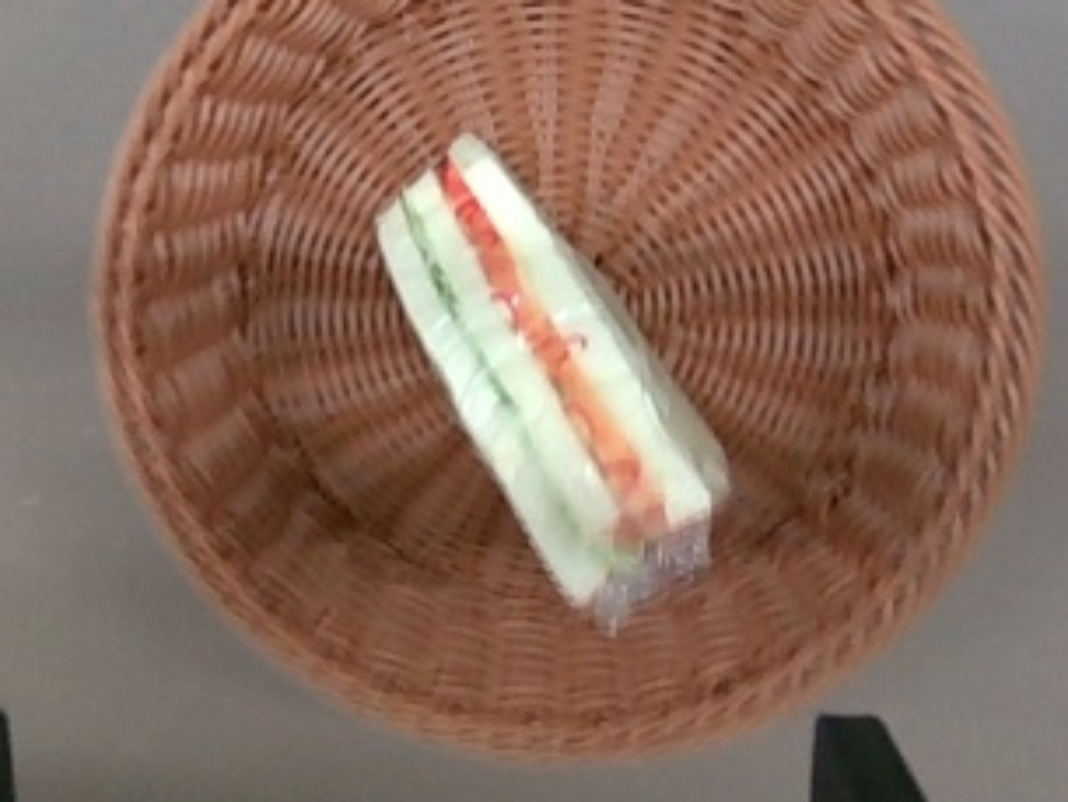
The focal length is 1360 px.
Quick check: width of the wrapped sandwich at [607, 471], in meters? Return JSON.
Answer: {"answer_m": 0.056}
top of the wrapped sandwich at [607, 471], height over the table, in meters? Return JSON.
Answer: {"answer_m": 0.130}
